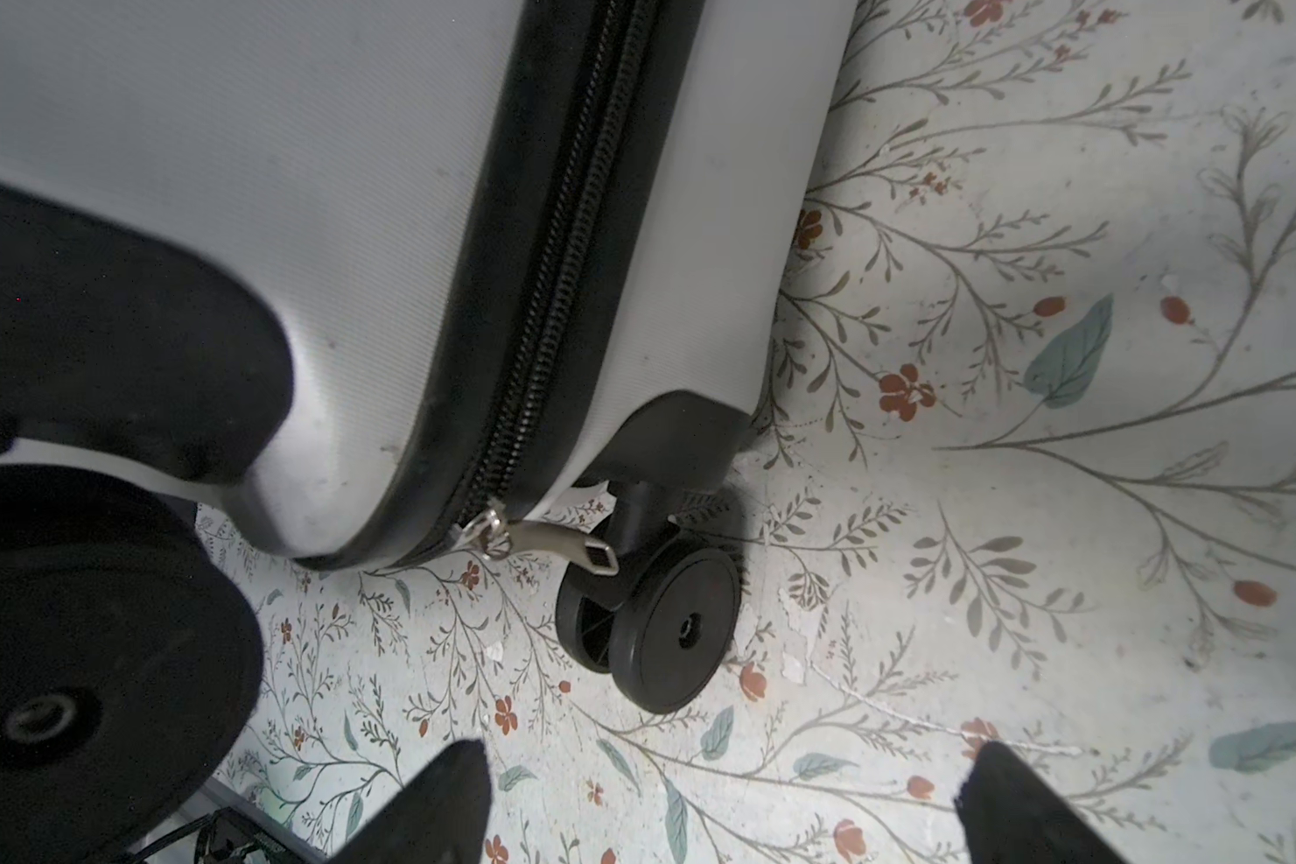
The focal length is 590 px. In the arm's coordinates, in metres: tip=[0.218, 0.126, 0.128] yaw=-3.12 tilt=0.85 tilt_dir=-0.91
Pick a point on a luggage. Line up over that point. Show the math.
Luggage: pixel (358, 202)
Going straight down, the gripper lands at: (927, 662)
Offset right in the picture ≈ -0.045 m
Offset up in the picture ≈ 0.088 m
Picture right, in the arm's axes = (cos(yaw), sin(yaw)) = (cos(-3.12), sin(-3.12)) = (-1.000, -0.022)
Picture up, in the arm's axes = (-sin(yaw), cos(yaw)) = (0.022, -1.000)
Move = offset right × picture right + offset up × picture up = -0.045 × (-1.000, -0.022) + 0.088 × (0.022, -1.000) = (0.047, -0.087) m
New position = tip + move = (0.218, 0.126) + (0.047, -0.087) = (0.265, 0.039) m
Length of the move = √(0.047² + (-0.087)²) = 0.099 m
Already lined up (within 0.02 m)? 0.099 ≥ 0.02, so no
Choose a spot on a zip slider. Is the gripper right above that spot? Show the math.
Zip slider: pixel (498, 537)
Going straight down, the gripper lands at: (927, 662)
Offset right in the picture ≈ -0.058 m
Offset up in the picture ≈ 0.036 m
Picture right, in the arm's axes = (cos(yaw), sin(yaw)) = (cos(-3.12), sin(-3.12)) = (-1.000, -0.022)
Picture up, in the arm's axes = (-sin(yaw), cos(yaw)) = (0.022, -1.000)
Move = offset right × picture right + offset up × picture up = -0.058 × (-1.000, -0.022) + 0.036 × (0.022, -1.000) = (0.059, -0.035) m
New position = tip + move = (0.218, 0.126) + (0.059, -0.035) = (0.277, 0.091) m
Length of the move = √(0.059² + (-0.035)²) = 0.069 m
Lined up (within 0.02 m)? 0.069 ≥ 0.02, so no
